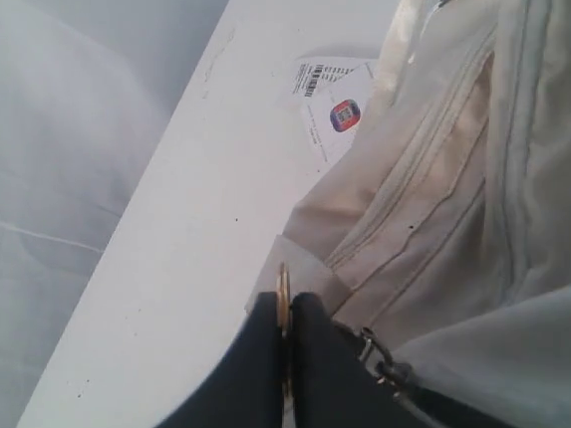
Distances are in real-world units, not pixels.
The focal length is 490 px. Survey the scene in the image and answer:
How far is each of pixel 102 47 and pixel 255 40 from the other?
0.571 ft

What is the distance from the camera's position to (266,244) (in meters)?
0.397

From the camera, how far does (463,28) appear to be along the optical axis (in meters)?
0.252

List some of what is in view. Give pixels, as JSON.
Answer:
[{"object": "dark clasp", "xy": [374, 351]}, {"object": "thin metal ring", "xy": [282, 279]}]

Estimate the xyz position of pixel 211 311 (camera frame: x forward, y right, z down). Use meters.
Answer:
(0.412, -0.062, 0.081)

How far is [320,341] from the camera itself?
92 mm

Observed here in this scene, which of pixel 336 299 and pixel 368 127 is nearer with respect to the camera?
pixel 336 299

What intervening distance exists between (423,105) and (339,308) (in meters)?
0.106

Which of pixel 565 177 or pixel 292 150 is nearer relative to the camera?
pixel 565 177

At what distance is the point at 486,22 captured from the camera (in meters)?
0.231

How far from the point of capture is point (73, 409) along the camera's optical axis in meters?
0.473

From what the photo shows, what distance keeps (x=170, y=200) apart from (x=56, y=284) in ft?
0.652

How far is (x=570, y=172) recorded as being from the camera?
17.8 cm

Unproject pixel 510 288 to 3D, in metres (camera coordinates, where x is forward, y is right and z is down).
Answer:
(0.189, 0.085, 0.028)

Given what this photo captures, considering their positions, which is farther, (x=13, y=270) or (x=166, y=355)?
(x=13, y=270)

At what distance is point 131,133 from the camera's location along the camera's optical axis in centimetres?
59.4

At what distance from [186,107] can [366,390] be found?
0.502 meters

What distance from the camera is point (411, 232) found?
0.219 m
